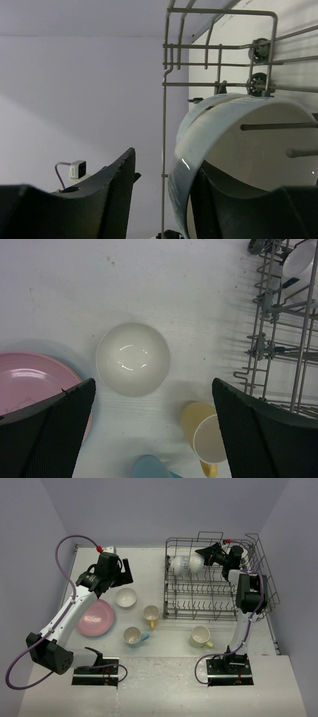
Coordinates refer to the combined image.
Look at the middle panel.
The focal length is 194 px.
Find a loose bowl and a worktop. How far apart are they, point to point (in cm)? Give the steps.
Loose bowl: pixel (133, 359), depth: about 35.7 cm
Worktop: pixel (163, 283), depth: about 35.8 cm
Difference across the image: about 15.1 cm
Depth difference = 35.8 - 35.7 = 0.1 cm
Total distance = sqrt(difference across the image^2 + depth difference^2) = sqrt(15.1^2 + 0.1^2) = 15.1 cm
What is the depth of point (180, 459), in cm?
39.4
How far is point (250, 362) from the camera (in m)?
0.396
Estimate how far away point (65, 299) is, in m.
0.326
